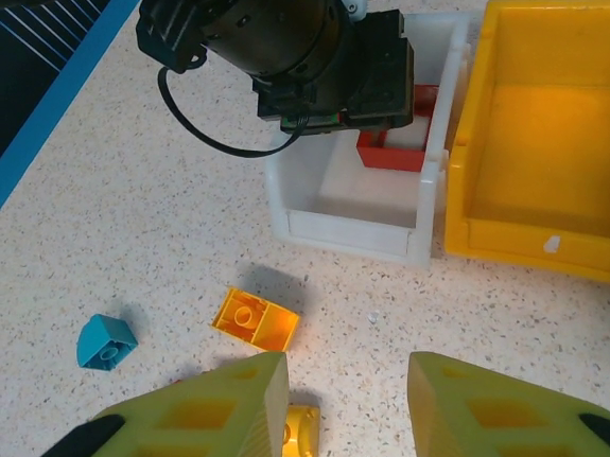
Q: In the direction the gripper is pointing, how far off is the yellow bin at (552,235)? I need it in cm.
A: 15.2 cm in the pointing direction.
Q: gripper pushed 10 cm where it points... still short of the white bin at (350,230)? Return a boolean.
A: True
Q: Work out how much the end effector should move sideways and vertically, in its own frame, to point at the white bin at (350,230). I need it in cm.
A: The sideways and vertical offset from the gripper's axis to the white bin at (350,230) is 0.4 cm right and 6.4 cm down.
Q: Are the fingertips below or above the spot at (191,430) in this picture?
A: The fingertips appear above the spot at (191,430) in the picture.
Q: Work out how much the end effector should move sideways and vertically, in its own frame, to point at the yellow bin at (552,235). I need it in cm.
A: The gripper should go 12.6 cm right and 4.8 cm down.
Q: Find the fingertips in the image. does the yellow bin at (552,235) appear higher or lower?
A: In the image, the yellow bin at (552,235) appears higher than the fingertips.
